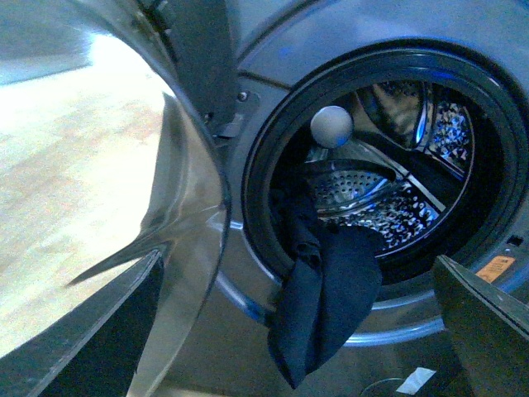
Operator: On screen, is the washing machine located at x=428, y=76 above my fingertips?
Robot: yes
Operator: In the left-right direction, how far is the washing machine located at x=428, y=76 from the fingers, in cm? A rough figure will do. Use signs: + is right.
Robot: 16
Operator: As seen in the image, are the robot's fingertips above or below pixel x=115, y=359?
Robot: above
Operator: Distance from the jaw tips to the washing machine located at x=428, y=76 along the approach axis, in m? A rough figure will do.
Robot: 0.28
